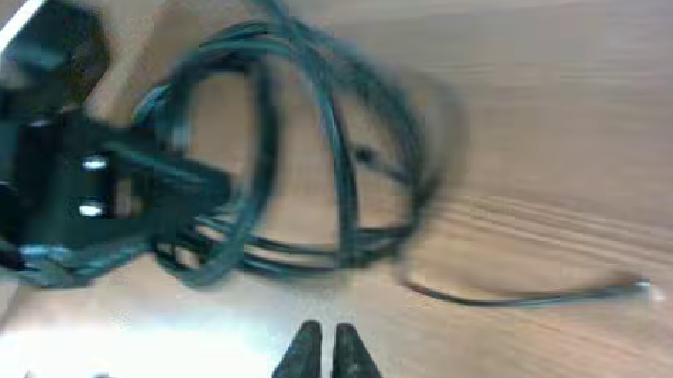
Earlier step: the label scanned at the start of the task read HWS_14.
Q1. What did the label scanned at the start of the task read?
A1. The label read HWS_14.

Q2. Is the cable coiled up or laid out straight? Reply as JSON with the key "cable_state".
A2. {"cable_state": "coiled"}

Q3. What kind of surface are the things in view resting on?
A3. A brown wood-grain surface

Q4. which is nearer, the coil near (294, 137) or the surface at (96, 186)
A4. surface at (96, 186)

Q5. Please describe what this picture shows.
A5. A blurry view of a dark cable looped up on a brown surface, with a black mechanical device at the left and two dark gripper tips at the bottom edge.

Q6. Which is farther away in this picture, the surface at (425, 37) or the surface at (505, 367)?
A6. surface at (425, 37)

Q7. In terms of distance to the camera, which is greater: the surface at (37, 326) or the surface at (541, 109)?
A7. surface at (37, 326)

